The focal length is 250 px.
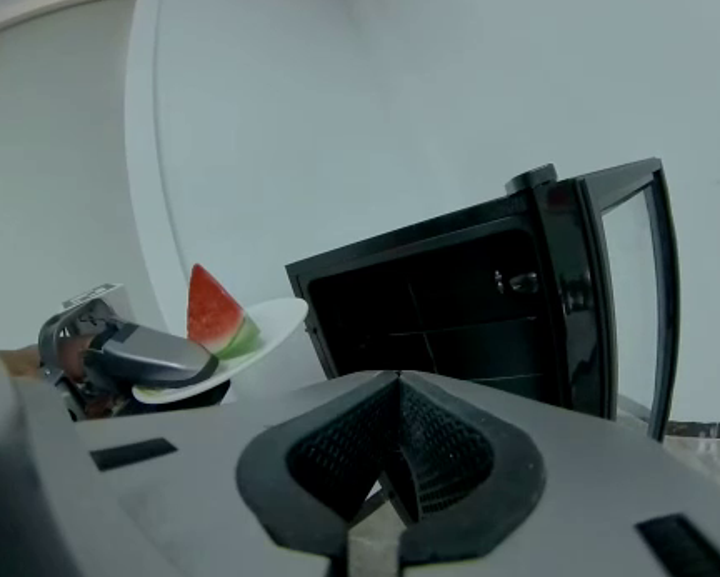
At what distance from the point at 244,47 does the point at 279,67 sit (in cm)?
16.5

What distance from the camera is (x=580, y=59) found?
1.100 feet

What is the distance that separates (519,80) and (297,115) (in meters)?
0.762

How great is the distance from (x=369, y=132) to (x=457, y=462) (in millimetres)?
1098

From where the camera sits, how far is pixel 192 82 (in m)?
0.615

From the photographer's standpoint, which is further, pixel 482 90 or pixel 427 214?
pixel 427 214

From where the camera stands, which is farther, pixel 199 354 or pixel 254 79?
pixel 254 79

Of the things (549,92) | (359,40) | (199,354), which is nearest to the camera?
(199,354)

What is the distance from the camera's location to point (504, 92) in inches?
21.82

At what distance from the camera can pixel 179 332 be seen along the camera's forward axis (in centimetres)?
64.9

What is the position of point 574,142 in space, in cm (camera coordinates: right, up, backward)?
(58.5, 39.1, -46.9)

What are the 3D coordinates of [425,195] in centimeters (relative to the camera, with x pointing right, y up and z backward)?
(27.1, 38.5, -97.6)

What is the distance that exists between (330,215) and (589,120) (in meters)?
0.853

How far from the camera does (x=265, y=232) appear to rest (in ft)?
2.481

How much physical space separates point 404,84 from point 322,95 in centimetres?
34.4

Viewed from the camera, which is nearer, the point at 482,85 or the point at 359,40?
the point at 482,85

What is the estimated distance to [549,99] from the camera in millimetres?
463

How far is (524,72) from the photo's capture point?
1.559 feet

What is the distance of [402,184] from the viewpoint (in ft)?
3.252

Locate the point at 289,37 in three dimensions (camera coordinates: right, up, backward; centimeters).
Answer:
(-34.1, 101.9, -74.4)

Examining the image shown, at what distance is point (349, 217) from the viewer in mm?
883

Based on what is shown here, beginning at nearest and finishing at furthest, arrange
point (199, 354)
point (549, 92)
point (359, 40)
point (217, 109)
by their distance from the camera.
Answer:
point (199, 354)
point (549, 92)
point (217, 109)
point (359, 40)

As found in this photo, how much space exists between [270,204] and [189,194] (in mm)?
248
